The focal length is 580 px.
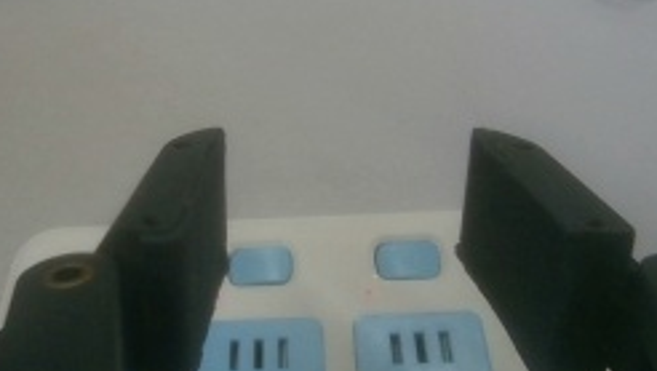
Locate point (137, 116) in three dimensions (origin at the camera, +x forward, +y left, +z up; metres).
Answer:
(0.228, 0.077, 0.028)

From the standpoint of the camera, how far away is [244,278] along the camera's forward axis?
162 mm

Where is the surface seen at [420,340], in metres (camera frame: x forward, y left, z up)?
(0.154, -0.023, -0.039)

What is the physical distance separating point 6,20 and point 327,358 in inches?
8.64

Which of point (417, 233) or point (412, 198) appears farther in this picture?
point (412, 198)

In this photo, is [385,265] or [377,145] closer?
[385,265]

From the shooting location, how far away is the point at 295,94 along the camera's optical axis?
234 mm

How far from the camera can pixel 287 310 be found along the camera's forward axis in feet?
0.518

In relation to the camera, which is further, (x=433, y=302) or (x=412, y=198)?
(x=412, y=198)

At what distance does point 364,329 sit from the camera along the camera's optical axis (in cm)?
15.5

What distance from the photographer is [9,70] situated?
24.0 cm

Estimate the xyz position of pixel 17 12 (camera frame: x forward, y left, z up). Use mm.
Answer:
(259, 147, 82)

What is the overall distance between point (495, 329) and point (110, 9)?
21.5 cm

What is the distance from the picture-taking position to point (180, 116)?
228mm

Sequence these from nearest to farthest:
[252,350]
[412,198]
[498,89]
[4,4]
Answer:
[252,350] < [412,198] < [498,89] < [4,4]

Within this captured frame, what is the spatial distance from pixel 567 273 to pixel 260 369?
95mm

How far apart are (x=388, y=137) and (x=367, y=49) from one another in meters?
0.047

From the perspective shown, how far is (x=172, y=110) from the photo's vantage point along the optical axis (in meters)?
0.229

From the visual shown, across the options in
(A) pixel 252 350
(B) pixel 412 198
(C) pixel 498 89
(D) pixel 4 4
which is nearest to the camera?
(A) pixel 252 350

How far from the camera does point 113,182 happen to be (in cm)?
21.2

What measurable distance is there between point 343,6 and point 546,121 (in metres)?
0.102

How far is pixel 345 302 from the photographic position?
0.523ft

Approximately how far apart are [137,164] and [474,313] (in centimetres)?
13.2
